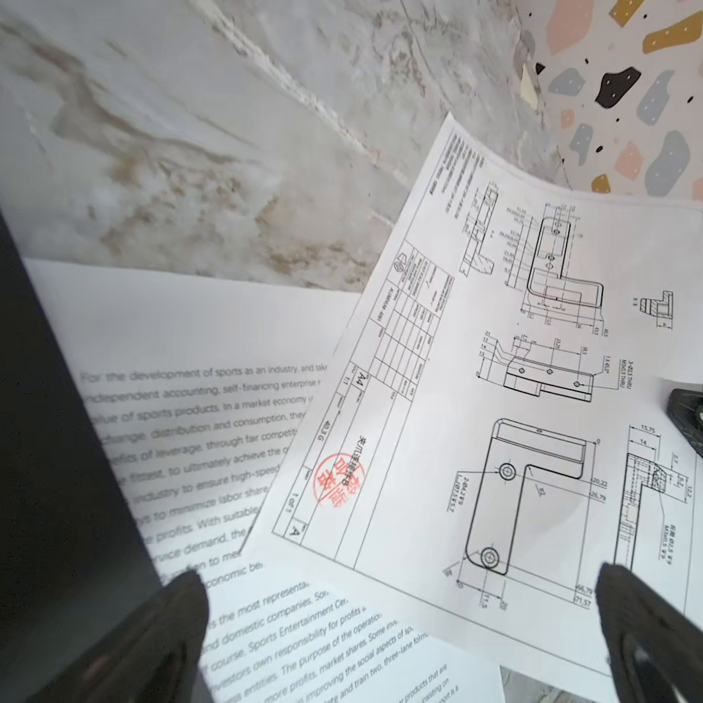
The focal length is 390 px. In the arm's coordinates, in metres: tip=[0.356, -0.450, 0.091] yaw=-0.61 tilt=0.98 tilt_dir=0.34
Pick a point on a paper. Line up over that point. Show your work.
Paper: at (490, 462)
Going straight down, the gripper lands at: (265, 558)
Error right in the image ≈ 0.111 m
Error up in the image ≈ 0.036 m
Image right, in the arm's axes = (cos(yaw), sin(yaw)) = (cos(-0.61), sin(-0.61)) = (0.820, -0.573)
Image up, in the arm's axes = (-sin(yaw), cos(yaw)) = (0.573, 0.820)
Move = error right * image right + error up * image up = 0.111 * (0.820, -0.573) + 0.036 * (0.573, 0.820) = (0.112, -0.034) m
New position = tip + move = (0.356, -0.450) + (0.112, -0.034) = (0.468, -0.484) m
Distance to move = sqrt(0.112^2 + (-0.034)^2) = 0.117 m
Lined up to begin with (within 0.02 m)? 0.117 >= 0.02, so no
